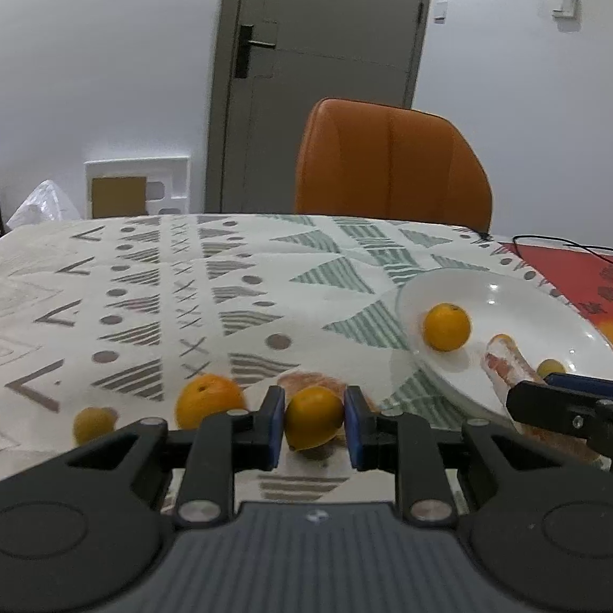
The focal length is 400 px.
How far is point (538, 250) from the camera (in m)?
0.590
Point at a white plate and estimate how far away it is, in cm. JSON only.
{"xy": [545, 329], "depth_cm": 32.9}
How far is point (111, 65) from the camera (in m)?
1.209
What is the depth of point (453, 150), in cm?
80.9
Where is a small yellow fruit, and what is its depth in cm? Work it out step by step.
Location: (448, 322)
Opposite edges: (429, 345), (463, 310)
Apparent span = √((463 − 429)² + (345 − 310)²) = 49 px
True span ≈ 3.8 cm
Depth = focal length × true span ÷ apparent span = 400 × 3.8 ÷ 49 = 31.0 cm
